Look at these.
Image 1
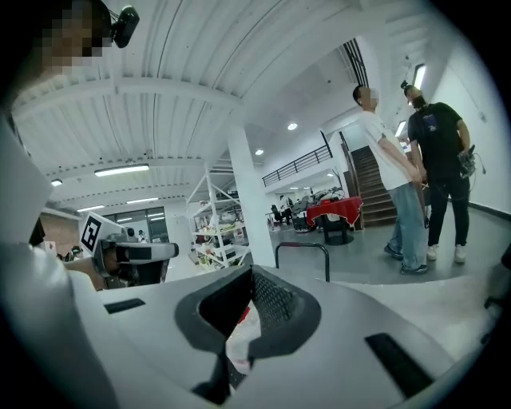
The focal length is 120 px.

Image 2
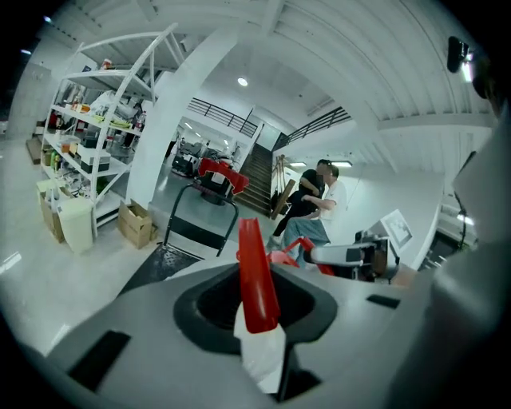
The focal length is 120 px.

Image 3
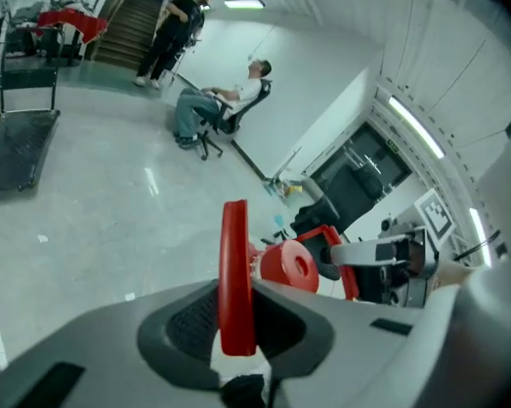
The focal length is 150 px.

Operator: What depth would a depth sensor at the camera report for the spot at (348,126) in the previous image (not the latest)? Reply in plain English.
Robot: Seen from the camera, the spot at (348,126) in the previous image (not the latest) lies at a depth of 1.73 metres.
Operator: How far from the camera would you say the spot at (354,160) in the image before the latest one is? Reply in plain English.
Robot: The estimated depth of the spot at (354,160) in the image before the latest one from the camera is 2.56 metres.
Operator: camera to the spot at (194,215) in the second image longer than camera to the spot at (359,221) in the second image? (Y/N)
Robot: N
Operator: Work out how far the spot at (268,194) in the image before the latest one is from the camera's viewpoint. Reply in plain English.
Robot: The spot at (268,194) in the image before the latest one sits 4.14 metres from the camera.
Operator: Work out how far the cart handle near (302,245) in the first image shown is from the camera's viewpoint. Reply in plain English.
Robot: By my estimate, the cart handle near (302,245) in the first image shown is 0.89 metres from the camera.
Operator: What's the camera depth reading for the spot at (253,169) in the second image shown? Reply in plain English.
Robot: The camera is separated from the spot at (253,169) in the second image shown by 4.67 metres.
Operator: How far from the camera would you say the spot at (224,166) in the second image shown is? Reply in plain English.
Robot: The camera sees the spot at (224,166) in the second image shown at a depth of 1.95 metres.
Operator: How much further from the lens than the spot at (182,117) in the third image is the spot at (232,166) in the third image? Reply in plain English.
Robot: Behind the spot at (182,117) in the third image, at a greater camera distance, sits the spot at (232,166) in the third image, by 0.73 metres.
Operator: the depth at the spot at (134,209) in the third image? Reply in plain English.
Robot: The estimated depth of the spot at (134,209) in the third image from the camera is 0.75 metres.
